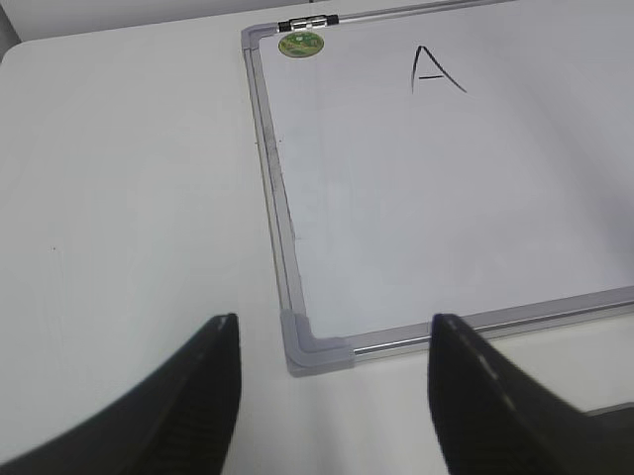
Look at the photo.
The distance from the camera to the spot at pixel (289, 113) is 51.1 cm.
The segment joining the spot at pixel (289, 113) and the spot at pixel (235, 218) has a length of 14.2 cm.
Between the spot at pixel (9, 97) and the spot at pixel (441, 416), the distance is 60.9 cm.
From the viewpoint of this photo, the spot at pixel (211, 362) is 9.6 cm away.
The spot at pixel (211, 362) and the spot at pixel (182, 135) are 43.9 cm apart.
The spot at pixel (9, 97) has a depth from the camera of 55.4 cm.
